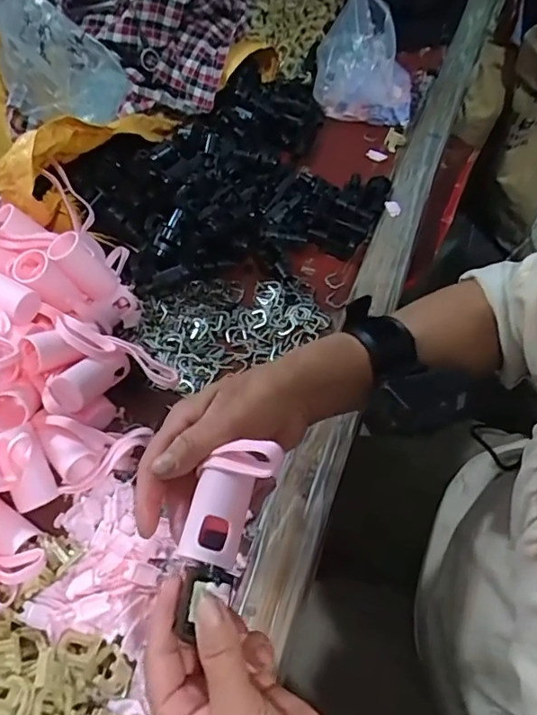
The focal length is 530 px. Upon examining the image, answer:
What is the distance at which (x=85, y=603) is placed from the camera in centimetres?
35.9

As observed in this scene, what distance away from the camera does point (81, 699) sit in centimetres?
34.0

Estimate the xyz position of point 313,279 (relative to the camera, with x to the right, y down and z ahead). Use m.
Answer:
(0.046, -0.082, 0.549)

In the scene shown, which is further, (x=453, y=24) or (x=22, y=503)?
(x=453, y=24)

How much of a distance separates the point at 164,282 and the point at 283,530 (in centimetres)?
25.0

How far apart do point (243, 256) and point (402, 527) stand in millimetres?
340

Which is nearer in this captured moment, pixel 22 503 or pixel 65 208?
pixel 22 503

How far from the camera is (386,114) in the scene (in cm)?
68.6

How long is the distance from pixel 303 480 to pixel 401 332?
0.459ft

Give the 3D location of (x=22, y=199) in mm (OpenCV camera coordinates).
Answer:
(-217, -140, 453)

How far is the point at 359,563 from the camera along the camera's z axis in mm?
588

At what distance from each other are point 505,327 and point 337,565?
0.338 m

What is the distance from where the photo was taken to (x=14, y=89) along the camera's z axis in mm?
541

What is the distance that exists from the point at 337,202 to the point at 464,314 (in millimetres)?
258

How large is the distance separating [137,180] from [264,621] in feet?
1.440

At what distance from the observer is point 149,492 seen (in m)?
0.313

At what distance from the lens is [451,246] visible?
1.470 m

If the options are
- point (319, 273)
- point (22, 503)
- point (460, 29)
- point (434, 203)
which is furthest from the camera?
point (434, 203)

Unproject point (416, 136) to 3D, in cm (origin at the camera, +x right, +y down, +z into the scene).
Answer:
(18.4, -27.6, 65.3)

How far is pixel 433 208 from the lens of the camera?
35.54 inches

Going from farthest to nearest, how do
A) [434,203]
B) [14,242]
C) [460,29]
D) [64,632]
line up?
[434,203] → [460,29] → [14,242] → [64,632]

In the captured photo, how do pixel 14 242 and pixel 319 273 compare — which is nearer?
pixel 14 242

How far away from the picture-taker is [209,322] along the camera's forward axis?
1.666 ft
